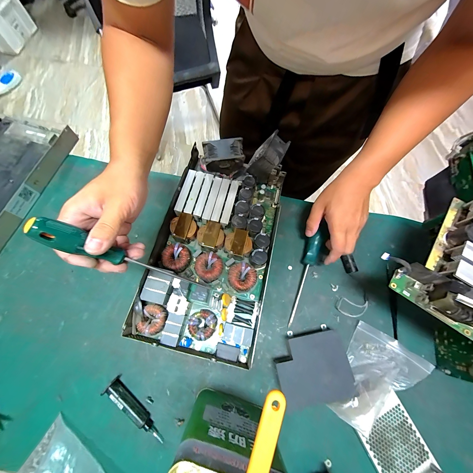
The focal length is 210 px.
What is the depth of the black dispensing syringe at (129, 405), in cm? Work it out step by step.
Opposite edges: (107, 387), (163, 440)
True size ≈ 11.6 cm
Size in the image = √((163 − 107)² + (440 − 387)²) = 77 px
Distance from the camera = focal length × true size / size in the image = 210 × 11.6 / 77 = 31.6 cm
